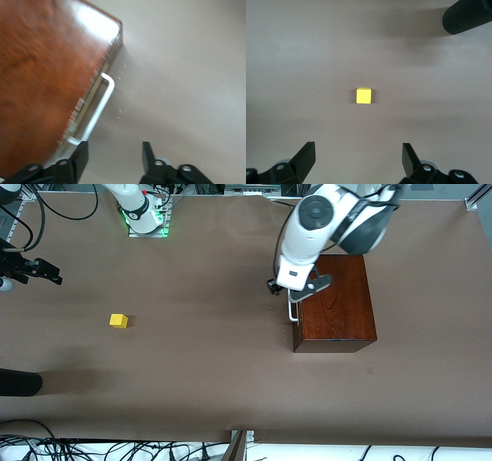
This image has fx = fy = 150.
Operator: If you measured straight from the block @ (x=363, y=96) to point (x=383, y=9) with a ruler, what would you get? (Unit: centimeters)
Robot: 30.9
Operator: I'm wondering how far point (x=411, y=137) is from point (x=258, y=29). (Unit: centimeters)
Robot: 69.3
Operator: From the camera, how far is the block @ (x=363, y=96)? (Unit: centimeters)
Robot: 51.3
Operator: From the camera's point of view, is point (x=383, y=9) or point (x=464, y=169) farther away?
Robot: point (x=464, y=169)
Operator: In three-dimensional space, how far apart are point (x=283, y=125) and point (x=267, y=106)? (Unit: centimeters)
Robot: 9.4
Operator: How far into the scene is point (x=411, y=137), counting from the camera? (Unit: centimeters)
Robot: 59.7
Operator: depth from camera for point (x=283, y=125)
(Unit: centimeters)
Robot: 58.1
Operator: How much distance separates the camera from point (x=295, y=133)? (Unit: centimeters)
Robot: 58.8
